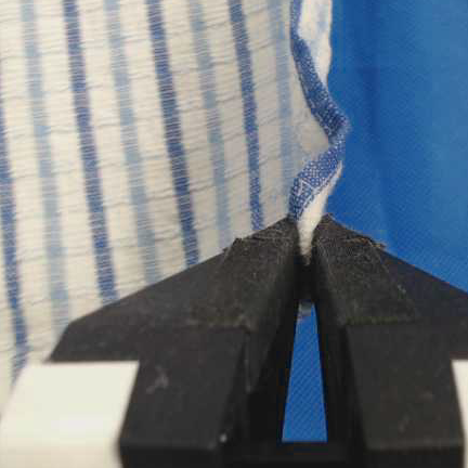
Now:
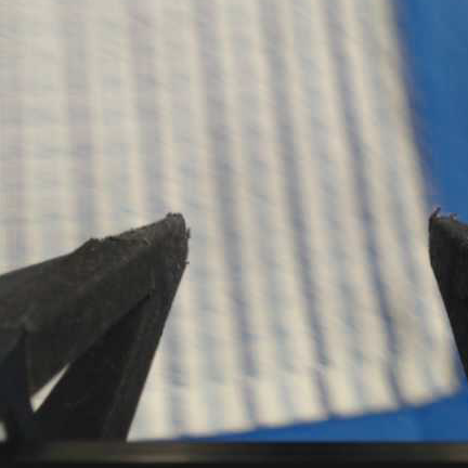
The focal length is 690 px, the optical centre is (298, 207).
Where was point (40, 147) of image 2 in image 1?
out of view
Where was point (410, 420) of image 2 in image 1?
hidden
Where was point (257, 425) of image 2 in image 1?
hidden
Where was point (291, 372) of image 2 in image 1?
hidden
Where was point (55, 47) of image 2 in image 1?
out of view
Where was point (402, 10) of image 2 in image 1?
out of view
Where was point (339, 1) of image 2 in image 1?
out of view
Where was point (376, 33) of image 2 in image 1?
out of view
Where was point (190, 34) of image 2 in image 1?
out of view
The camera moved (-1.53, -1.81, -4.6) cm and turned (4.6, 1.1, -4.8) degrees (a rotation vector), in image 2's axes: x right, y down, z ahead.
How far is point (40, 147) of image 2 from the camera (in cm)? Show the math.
Same point in image 1: out of view, so can't triangulate
Estimated depth ~ 25.8 cm
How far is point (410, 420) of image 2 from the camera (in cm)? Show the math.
Same point in image 1: hidden, so can't triangulate
Estimated depth ~ 25.4 cm
